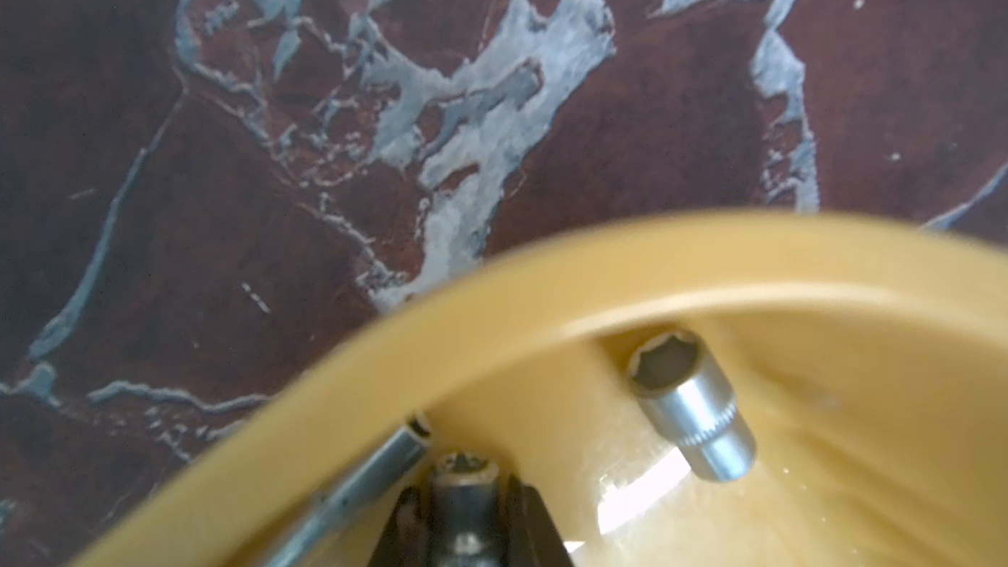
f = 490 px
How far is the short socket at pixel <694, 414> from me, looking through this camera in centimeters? 8.2 cm
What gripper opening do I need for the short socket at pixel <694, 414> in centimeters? 1.5 cm
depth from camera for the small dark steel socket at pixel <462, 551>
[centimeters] 8.4 cm
